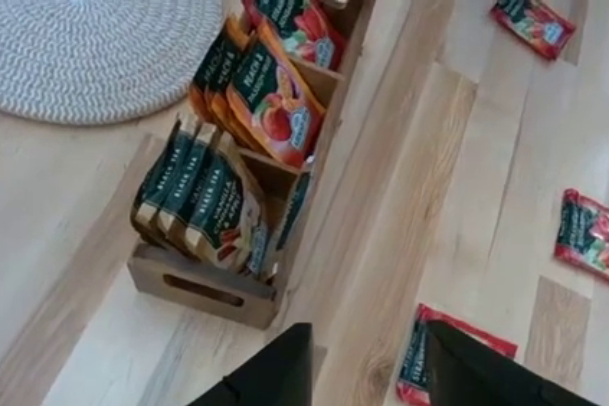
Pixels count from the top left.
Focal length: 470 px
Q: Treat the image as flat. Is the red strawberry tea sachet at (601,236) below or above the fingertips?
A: above
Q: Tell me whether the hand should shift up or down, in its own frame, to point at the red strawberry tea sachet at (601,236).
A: down
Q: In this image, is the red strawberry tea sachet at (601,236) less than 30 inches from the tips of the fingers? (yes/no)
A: yes
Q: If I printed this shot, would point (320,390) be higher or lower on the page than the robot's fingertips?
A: lower
